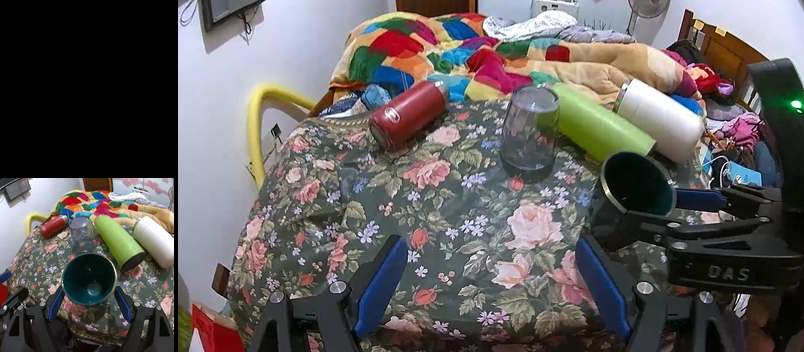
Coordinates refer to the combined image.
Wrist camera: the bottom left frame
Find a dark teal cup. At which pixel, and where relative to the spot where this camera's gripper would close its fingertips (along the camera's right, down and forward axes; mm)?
(89, 279), offset (1, -12, 25)

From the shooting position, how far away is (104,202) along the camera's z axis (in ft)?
1.766

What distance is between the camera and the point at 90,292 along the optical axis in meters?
0.149

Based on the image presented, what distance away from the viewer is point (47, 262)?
24.4 cm

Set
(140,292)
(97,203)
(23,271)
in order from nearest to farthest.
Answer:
(140,292) < (23,271) < (97,203)

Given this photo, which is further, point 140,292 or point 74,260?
point 140,292

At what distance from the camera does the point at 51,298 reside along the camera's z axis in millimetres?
81

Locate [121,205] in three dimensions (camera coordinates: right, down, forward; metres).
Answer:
(0.273, -0.478, 0.497)

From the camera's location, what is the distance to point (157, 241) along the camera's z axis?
0.129 meters

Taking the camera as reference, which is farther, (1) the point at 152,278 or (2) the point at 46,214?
(2) the point at 46,214

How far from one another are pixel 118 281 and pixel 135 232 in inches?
5.22

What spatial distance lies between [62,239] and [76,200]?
54.5 centimetres

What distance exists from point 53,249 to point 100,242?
0.521ft

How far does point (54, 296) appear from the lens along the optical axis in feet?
0.277

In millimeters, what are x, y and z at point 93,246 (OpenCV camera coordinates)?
(17, -51, 223)

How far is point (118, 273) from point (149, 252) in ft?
0.344

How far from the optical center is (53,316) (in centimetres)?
6.3

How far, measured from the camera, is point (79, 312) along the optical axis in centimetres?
15.7
